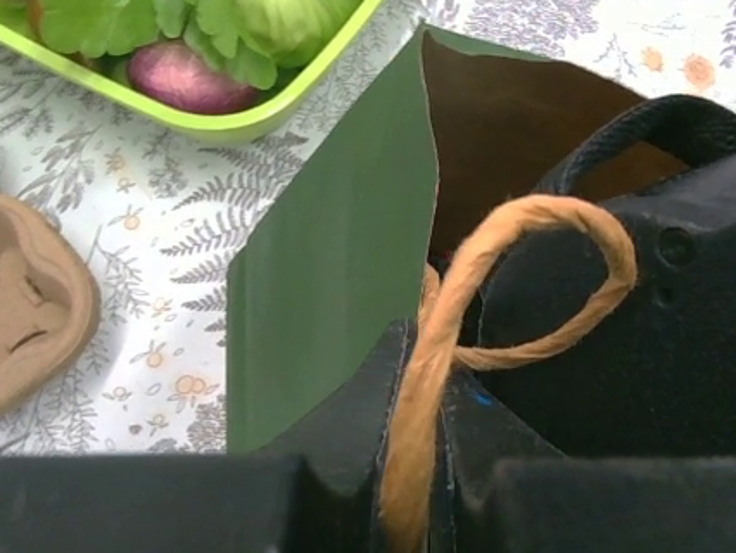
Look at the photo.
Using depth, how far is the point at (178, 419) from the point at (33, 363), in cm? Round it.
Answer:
9 centimeters.
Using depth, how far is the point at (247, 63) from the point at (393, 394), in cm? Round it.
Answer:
30 centimeters.
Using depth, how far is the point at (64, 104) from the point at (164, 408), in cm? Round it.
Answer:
21 centimeters.
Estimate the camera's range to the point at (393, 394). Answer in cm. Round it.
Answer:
11 centimeters.
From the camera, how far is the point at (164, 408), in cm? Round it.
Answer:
41 centimeters.
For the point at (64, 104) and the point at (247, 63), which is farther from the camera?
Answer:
The point at (64, 104).
